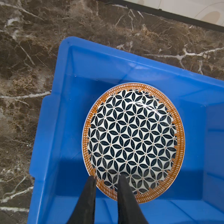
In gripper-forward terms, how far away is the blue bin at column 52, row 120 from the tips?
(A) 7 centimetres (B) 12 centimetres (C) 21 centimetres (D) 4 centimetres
(A) 7 centimetres
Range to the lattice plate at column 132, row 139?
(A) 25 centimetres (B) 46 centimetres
(A) 25 centimetres
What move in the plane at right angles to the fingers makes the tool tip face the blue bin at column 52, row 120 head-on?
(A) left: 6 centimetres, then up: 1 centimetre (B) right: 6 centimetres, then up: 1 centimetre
(A) left: 6 centimetres, then up: 1 centimetre
